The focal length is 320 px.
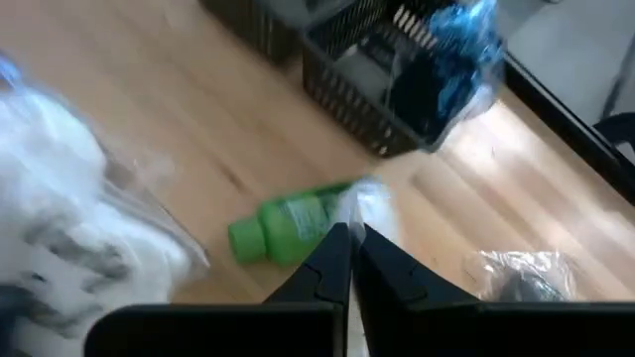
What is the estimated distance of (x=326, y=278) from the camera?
66mm

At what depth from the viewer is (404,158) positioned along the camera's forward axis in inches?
10.07

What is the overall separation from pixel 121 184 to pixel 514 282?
27.7 centimetres

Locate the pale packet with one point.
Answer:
(369, 202)

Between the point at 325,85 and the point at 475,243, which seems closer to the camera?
the point at 325,85

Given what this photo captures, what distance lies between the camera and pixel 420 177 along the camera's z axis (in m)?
0.254

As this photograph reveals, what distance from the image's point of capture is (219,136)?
0.210 m

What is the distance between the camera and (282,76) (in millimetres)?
245

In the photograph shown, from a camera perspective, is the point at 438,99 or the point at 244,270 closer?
the point at 244,270

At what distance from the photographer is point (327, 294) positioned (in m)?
0.060

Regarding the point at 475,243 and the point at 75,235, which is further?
the point at 475,243

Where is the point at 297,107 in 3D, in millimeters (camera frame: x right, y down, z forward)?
(-20, -53, 239)

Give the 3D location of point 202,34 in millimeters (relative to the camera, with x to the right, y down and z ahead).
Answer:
(-89, -107, 236)

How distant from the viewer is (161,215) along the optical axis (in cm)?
18.0

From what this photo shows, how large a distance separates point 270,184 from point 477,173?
18.1 centimetres

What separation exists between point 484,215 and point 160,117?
0.824ft

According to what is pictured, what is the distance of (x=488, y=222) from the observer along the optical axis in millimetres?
260

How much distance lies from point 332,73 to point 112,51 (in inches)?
5.67
